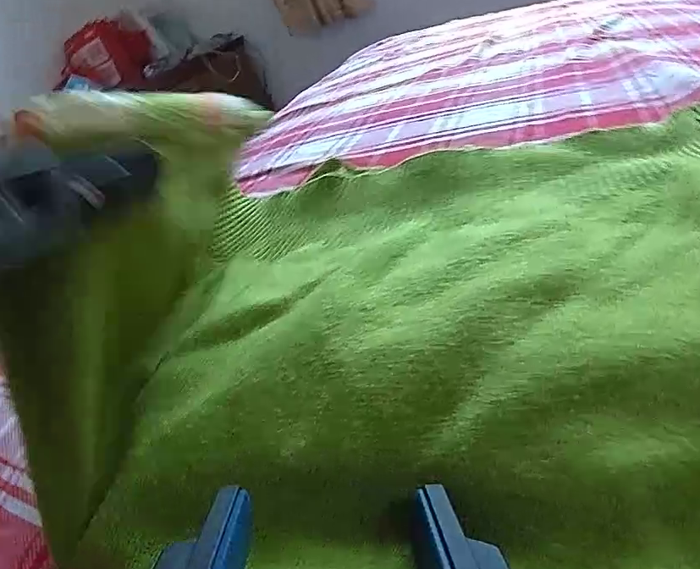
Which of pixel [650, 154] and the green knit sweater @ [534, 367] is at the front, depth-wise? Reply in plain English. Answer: In the depth comparison of pixel [650, 154] and the green knit sweater @ [534, 367], the closer one is the green knit sweater @ [534, 367].
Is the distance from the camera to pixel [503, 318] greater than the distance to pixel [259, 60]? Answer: No.
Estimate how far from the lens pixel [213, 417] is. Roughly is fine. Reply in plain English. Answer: As far as I can tell, pixel [213, 417] is 15 cm from the camera.
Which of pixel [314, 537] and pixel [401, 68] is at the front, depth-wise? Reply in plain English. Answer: Between pixel [314, 537] and pixel [401, 68], the one that comes first in depth is pixel [314, 537].
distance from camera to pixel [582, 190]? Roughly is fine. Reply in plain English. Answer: In camera coordinates, pixel [582, 190] has a depth of 21 cm.
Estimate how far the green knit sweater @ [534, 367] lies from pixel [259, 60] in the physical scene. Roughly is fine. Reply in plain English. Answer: Pixel [259, 60] and the green knit sweater @ [534, 367] sit about 251 cm from each other.
